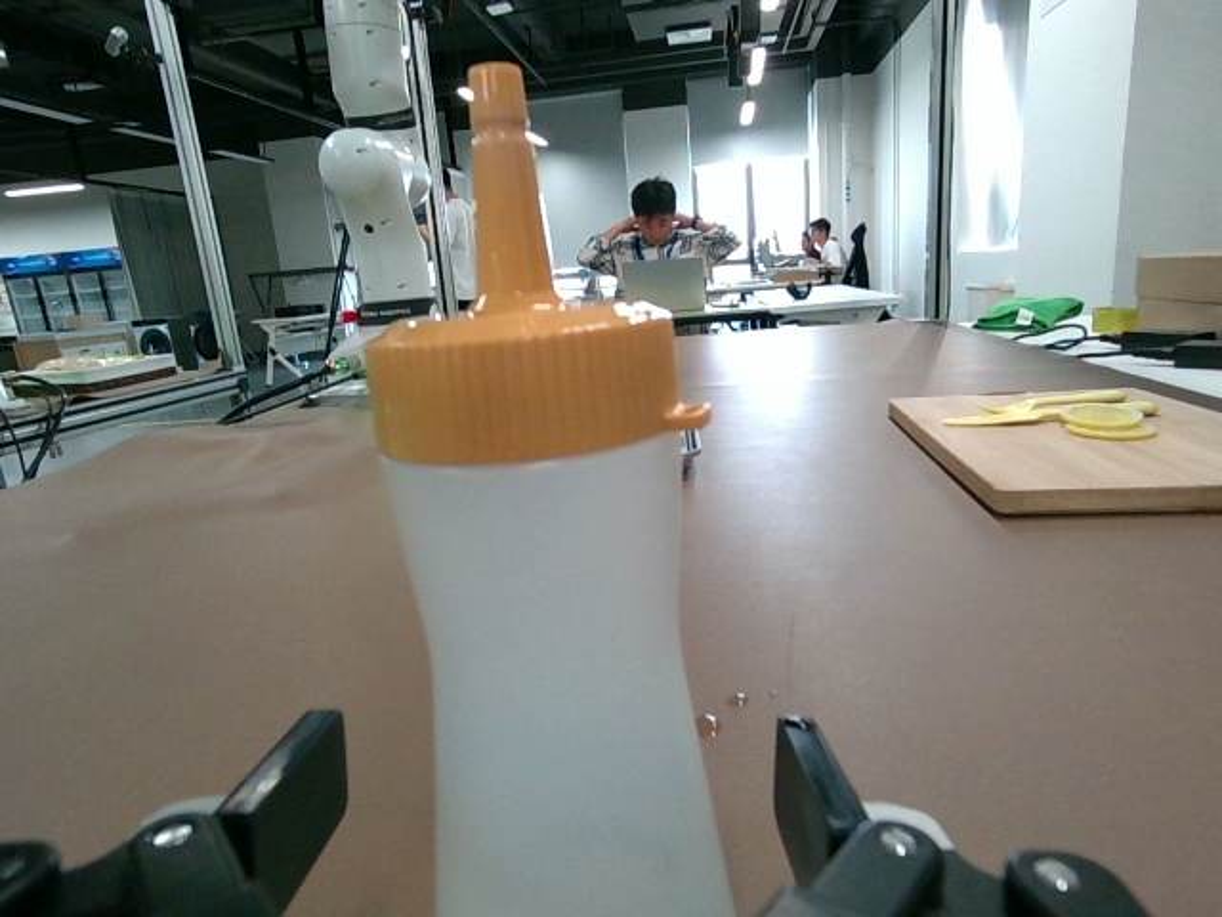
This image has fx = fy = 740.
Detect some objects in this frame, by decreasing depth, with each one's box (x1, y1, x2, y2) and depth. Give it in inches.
green cloth: [974, 298, 1085, 332], 59.0 in
cardboard box: [1136, 298, 1222, 338], 46.5 in
cardboard box: [1136, 252, 1222, 304], 44.8 in
yellow lemon slice: [1062, 403, 1146, 430], 23.3 in
wooden cutting board: [890, 390, 1222, 516], 19.2 in
orange-capped squeeze bottle: [369, 63, 733, 917], 4.2 in

